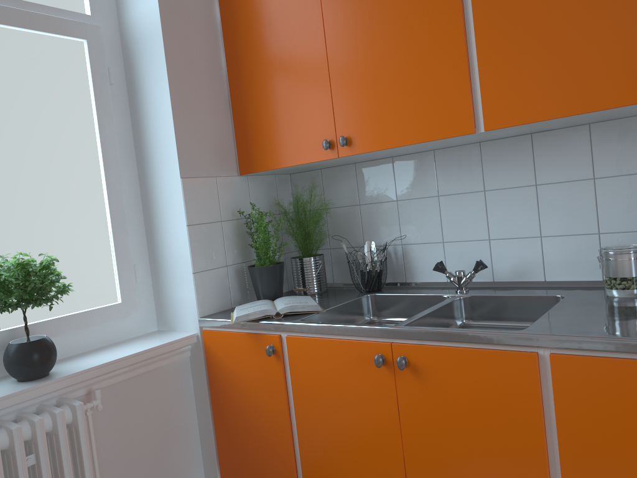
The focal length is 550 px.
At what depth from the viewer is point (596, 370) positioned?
129cm

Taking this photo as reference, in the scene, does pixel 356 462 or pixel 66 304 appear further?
pixel 66 304

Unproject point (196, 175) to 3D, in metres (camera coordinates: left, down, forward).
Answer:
(0.42, -0.23, 2.20)

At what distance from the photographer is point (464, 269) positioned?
2.17 metres

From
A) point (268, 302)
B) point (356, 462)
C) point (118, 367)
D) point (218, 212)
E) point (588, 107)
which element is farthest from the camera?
point (218, 212)

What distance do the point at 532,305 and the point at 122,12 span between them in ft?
6.34

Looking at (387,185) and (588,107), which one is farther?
(387,185)

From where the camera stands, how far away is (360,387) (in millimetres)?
1717

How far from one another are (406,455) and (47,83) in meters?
1.76

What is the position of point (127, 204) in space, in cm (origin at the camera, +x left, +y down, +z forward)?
(71, -12, 225)

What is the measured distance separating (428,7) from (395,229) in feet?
2.98

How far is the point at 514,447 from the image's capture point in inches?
56.5

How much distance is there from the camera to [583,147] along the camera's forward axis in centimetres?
186

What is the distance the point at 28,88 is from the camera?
6.39ft

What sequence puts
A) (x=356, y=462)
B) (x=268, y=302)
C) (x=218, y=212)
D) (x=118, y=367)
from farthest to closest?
(x=218, y=212) → (x=268, y=302) → (x=118, y=367) → (x=356, y=462)

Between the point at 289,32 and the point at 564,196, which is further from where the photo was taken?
the point at 289,32

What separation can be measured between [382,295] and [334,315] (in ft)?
0.86

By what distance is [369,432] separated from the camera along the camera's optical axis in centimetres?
171

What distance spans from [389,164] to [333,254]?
0.50 meters

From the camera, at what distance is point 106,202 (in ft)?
7.08

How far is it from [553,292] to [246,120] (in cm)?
135

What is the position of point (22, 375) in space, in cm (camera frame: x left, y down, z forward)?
(86, 44, 171)

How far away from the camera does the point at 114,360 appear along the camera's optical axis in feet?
6.17
